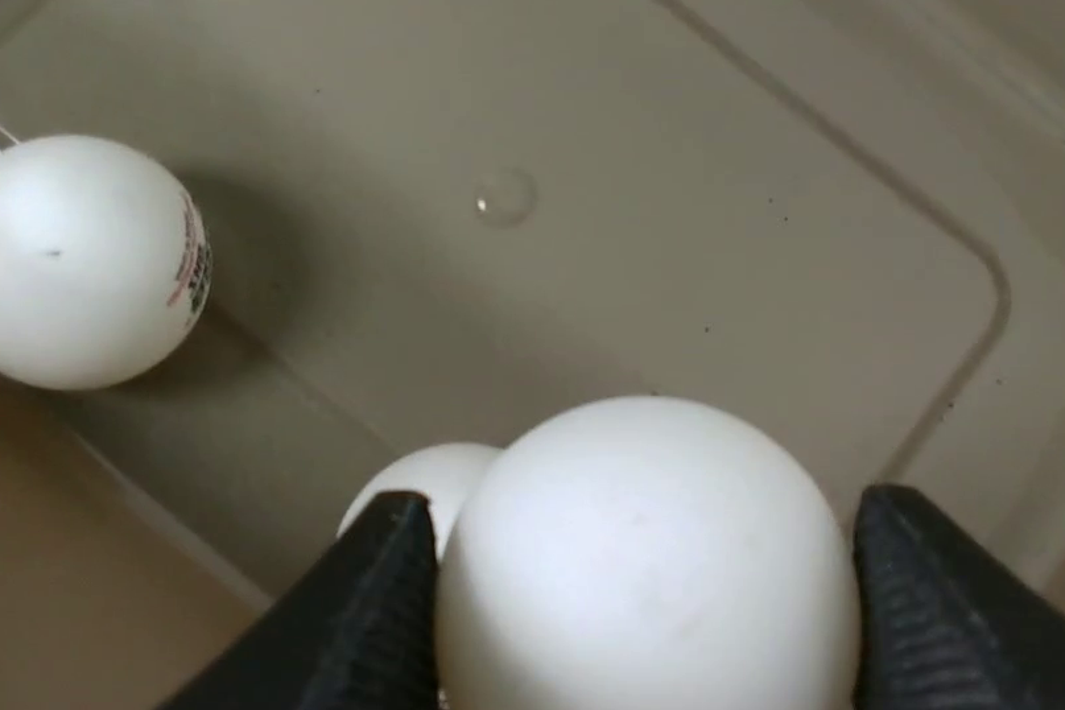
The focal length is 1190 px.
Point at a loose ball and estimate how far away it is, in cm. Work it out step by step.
Pixel: (69, 263)
Edge pixels: (71, 135), (71, 389)
Size in the image = 389 - 135 = 254 px
Physical size: about 4.0 cm
Distance from the camera = focal length * physical size / size in the image = 1190 * 4.0 / 254 = 18.7 cm
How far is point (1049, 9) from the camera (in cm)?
22.3
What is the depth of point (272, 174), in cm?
21.4
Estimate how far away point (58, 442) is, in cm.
20.3
